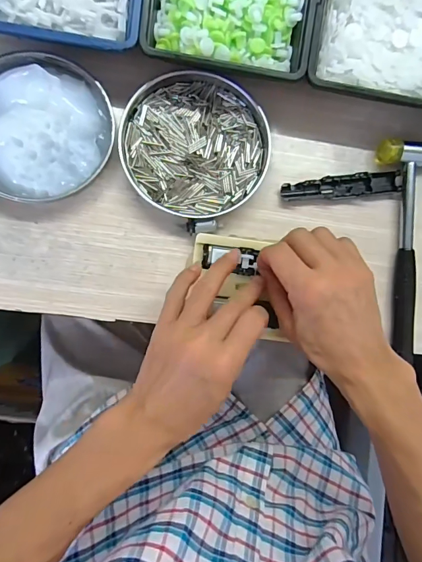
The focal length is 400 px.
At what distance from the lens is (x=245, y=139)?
1.243 feet

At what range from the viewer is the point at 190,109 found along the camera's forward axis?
0.38 meters

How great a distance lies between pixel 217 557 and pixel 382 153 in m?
0.39

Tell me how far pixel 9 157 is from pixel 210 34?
202 millimetres

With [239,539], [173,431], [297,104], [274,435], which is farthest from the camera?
[274,435]

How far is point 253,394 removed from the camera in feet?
1.53

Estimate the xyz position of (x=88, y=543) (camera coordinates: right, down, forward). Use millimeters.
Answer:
(-111, 238, 370)

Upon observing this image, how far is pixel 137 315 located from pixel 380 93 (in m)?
0.30

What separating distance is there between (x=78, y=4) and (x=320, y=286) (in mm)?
306

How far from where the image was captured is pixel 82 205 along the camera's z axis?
37.0 centimetres

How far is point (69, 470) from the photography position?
0.29 meters

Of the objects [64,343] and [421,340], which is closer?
[421,340]

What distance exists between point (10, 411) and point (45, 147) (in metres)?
0.49

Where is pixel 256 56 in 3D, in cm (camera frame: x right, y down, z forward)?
(4.1, -20.1, 35.0)

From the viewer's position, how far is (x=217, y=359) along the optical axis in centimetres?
29.5

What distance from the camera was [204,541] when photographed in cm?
33.0

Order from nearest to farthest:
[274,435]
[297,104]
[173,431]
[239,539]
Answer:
[173,431] → [239,539] → [297,104] → [274,435]

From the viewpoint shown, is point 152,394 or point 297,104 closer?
point 152,394

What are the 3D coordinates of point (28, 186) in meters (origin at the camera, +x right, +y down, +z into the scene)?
(-0.158, -0.082, 0.345)

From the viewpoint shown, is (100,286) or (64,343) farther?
(64,343)

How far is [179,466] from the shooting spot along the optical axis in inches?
16.40

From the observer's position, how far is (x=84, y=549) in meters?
0.37

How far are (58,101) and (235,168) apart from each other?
0.542ft
